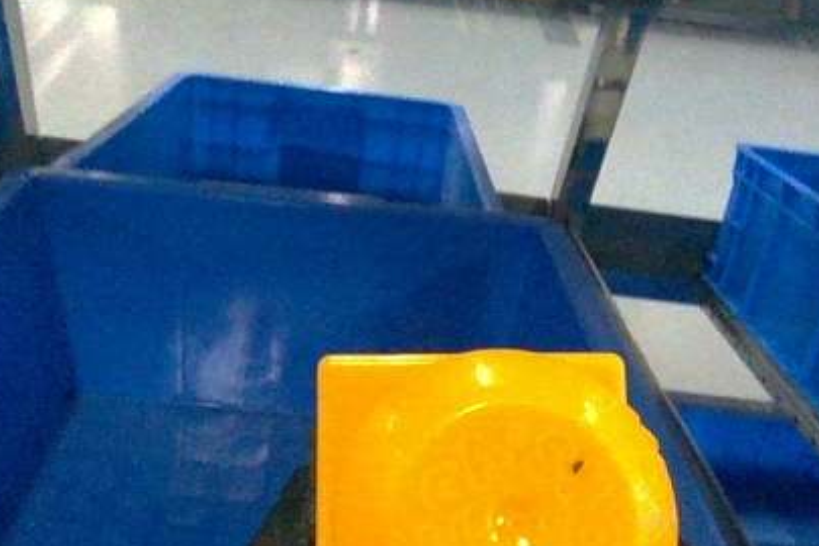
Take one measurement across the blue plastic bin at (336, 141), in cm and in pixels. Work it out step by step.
Real span ≈ 33.6 cm
Edge pixels: (116, 120), (480, 156)
Span in pixels = √((480 − 116)² + (156 − 120)²) = 366 px
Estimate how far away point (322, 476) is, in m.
0.077
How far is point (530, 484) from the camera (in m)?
0.067
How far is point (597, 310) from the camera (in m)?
0.448
